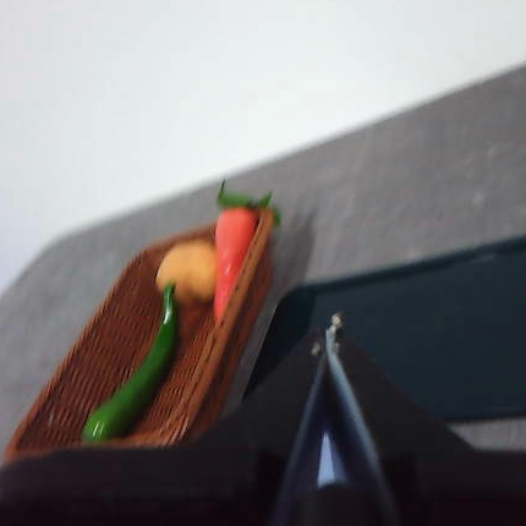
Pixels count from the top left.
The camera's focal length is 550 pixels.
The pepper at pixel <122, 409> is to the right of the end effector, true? no
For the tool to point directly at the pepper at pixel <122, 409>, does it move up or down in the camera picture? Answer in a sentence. Go down to aim at the pepper at pixel <122, 409>.
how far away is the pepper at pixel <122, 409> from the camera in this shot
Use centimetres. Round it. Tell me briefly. Depth: 47 centimetres.
